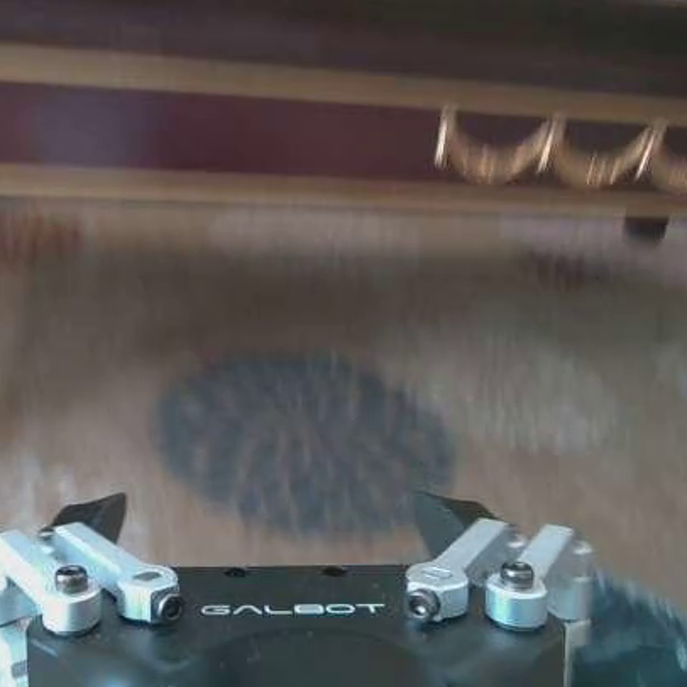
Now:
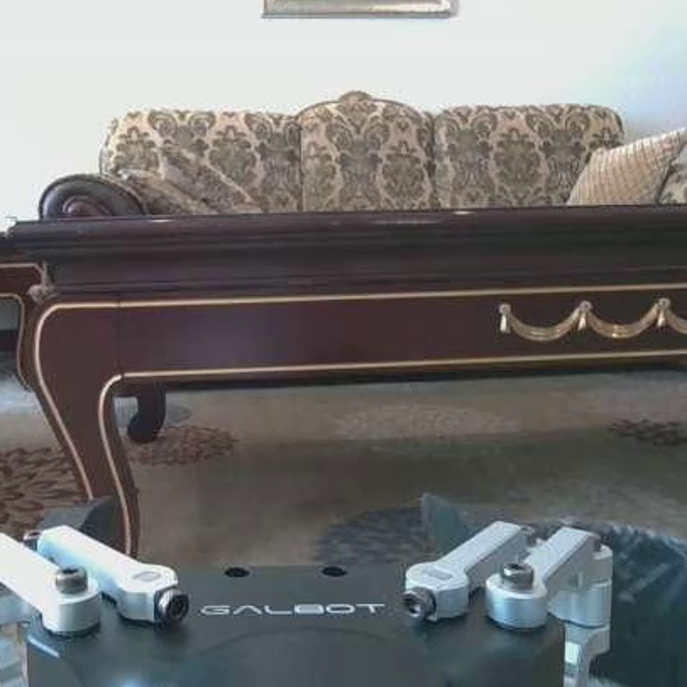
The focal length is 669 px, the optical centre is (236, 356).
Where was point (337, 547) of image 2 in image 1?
[186, 408]
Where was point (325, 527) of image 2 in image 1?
[177, 377]
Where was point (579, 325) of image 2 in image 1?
[540, 163]
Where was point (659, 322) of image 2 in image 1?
[639, 168]
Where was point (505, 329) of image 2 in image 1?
[441, 160]
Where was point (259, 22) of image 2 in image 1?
out of view
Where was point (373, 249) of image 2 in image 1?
[264, 7]
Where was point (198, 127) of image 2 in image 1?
out of view
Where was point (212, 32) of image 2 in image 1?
out of view
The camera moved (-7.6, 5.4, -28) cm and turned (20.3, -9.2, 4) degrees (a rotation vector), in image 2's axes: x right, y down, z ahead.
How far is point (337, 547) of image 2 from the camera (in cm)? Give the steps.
Match in image 1: (186, 408)
Lens distortion: small
Corrected for the turn = (186, 408) rotated by (-20.3, 9.2, -4) degrees = (308, 665)
Disparity in y = 665 − 547 = 118 px
Pixels from centre = 665 − 356 = 309 px
Depth = (focal length × move down − pixels from centre × move ahead) / disparity = (669 × 5.4 − 309 × (-28)) / 118 = (3612.6 − (-8652)) / 118 = 12264.6 / 118 = 103.9 cm
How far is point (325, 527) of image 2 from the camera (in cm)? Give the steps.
Match in image 1: (177, 377)
Lens distortion: small
Corrected for the turn = (177, 377) rotated by (-20.3, 9.2, -4) degrees = (296, 628)
Disparity in y = 628 − 527 = 101 px
Pixels from centre = 628 − 356 = 272 px
Depth = (focal length × move down − pixels from centre × move ahead) / disparity = (669 × 5.4 − 272 × (-28)) / 101 = (3612.6 − (-7616)) / 101 = 11228.6 / 101 = 111.2 cm
